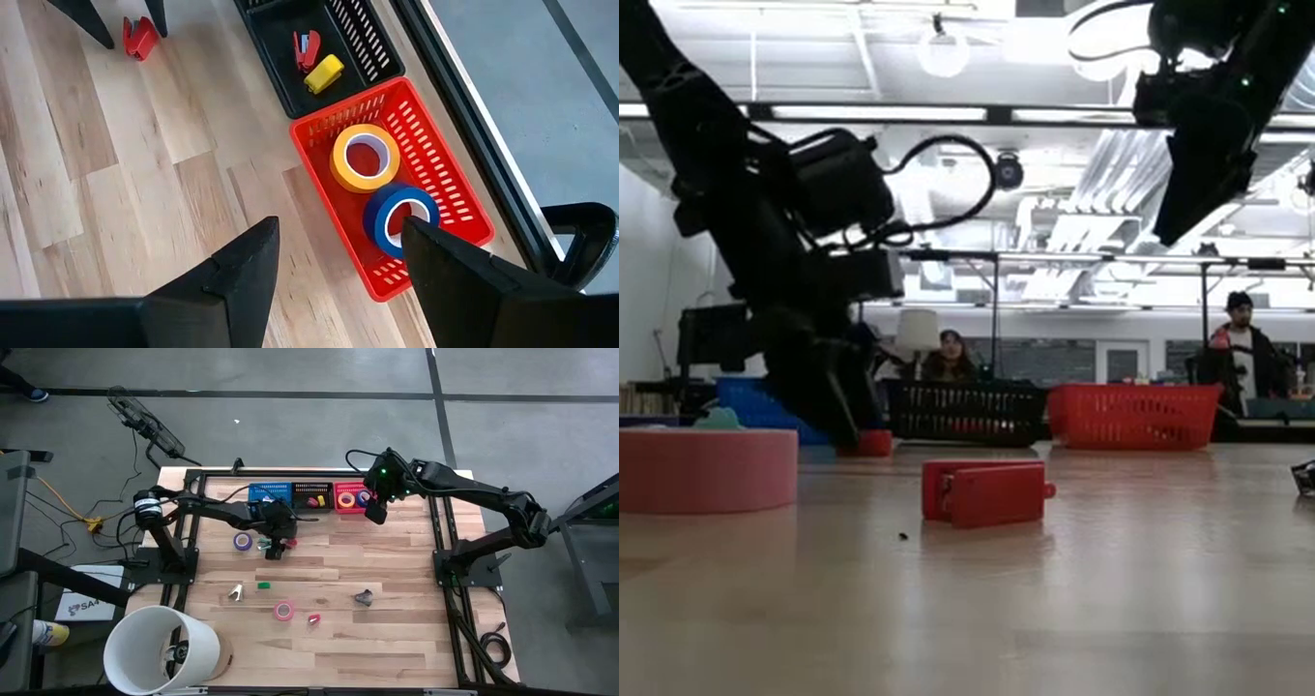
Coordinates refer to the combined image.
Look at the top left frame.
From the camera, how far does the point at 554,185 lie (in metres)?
1.252

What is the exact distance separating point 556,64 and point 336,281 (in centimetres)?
164.3

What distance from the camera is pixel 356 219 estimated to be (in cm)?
29.3

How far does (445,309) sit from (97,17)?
356mm

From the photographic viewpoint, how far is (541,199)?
123.1 centimetres

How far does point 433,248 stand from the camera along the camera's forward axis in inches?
3.24

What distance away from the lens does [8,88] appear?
29.1 centimetres

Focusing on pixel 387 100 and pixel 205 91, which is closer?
pixel 387 100

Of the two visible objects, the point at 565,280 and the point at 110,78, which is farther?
the point at 110,78

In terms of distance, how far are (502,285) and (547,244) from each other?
299 millimetres

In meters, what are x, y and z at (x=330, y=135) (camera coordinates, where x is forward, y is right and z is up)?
(0.295, 0.016, 0.037)

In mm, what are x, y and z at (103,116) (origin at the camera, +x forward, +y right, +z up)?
(294, -200, 55)

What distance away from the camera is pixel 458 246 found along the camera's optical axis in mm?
79

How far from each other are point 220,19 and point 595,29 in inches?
74.02

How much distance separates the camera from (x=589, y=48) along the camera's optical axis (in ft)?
4.670

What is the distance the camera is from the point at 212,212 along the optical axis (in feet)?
0.937

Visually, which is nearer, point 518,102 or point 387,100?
point 387,100
